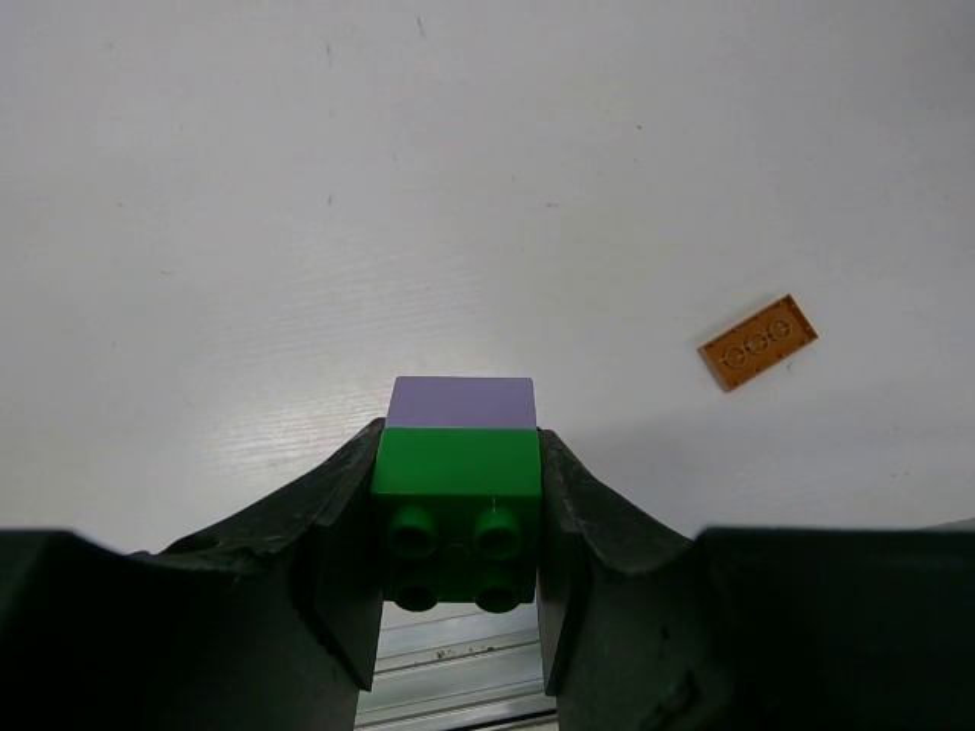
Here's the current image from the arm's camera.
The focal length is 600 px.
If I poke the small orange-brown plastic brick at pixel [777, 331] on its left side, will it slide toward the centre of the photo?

No

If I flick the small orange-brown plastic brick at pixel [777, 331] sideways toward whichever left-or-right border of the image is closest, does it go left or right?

Right

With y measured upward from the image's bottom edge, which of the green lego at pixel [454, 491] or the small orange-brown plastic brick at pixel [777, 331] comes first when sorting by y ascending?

The green lego

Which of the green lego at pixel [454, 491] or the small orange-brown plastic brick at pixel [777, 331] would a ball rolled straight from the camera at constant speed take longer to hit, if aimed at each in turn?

The small orange-brown plastic brick

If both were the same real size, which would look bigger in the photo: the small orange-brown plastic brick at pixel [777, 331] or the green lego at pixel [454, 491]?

The green lego

